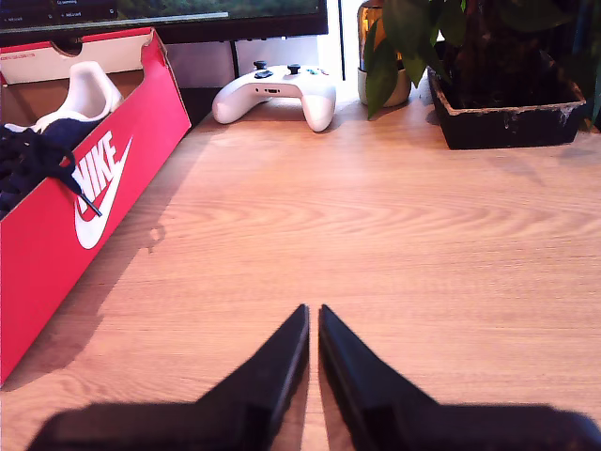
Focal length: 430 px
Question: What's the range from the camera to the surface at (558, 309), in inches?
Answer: Around 10.3 in.

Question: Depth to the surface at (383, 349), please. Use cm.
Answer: 25.4 cm or so.

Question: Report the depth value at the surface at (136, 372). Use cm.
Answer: Around 26.1 cm.

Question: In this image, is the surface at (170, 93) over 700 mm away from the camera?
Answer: no

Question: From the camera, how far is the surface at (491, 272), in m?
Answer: The surface at (491, 272) sits about 0.292 m away.

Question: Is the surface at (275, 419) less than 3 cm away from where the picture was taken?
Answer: no

